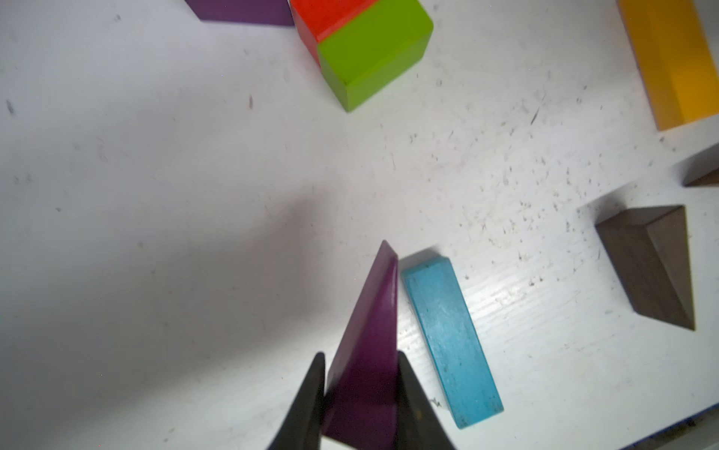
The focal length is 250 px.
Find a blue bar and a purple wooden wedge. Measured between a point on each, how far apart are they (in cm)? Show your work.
Blue bar: pixel (430, 280), depth ≈ 14.9 cm
Purple wooden wedge: pixel (360, 413), depth ≈ 7.8 cm
Gap in the image plane ≈ 4.8 cm
Depth gap = 14.9 − 7.8 = 7.1 cm
Straight-line distance = √(gap in the image plane² + depth gap²) = √(4.8² + 7.1²) = 8.6 cm
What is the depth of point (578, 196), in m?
0.167
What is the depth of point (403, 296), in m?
0.164
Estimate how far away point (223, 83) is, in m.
0.168
